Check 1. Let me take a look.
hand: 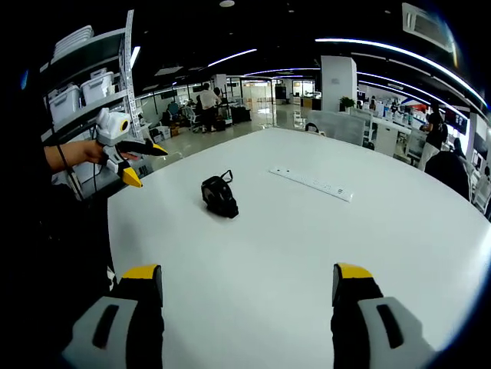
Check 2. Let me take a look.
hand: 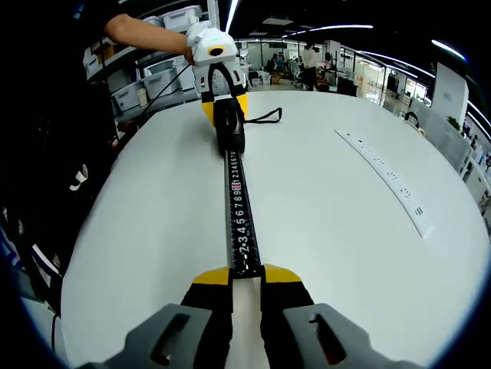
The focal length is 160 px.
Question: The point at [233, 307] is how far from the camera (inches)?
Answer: 4.4 in

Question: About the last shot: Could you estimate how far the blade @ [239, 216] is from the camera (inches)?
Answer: 6.3 in

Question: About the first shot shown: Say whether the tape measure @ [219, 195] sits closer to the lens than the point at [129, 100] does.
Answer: yes

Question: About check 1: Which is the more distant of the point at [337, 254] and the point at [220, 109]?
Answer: the point at [220, 109]

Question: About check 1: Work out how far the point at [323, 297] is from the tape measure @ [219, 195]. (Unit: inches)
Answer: 11.8 in

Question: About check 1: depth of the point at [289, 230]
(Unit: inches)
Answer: 13.3 in

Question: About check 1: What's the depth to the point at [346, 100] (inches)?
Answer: 101.0 in

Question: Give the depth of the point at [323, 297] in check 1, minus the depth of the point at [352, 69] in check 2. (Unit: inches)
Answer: -121.9 in

